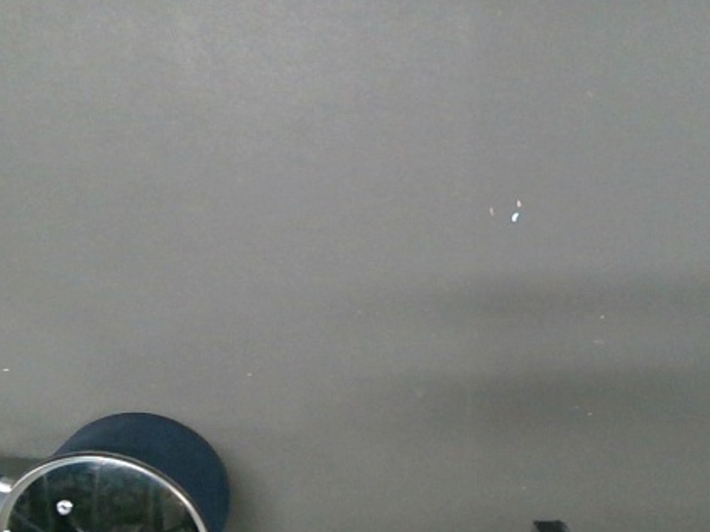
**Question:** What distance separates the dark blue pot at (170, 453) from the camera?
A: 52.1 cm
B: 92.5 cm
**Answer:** A

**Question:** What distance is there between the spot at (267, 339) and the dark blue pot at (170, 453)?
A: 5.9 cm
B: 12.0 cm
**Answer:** B

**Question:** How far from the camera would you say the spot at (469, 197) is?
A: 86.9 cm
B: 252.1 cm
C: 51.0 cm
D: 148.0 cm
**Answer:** C

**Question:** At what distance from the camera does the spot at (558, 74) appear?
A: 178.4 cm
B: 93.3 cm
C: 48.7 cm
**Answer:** C

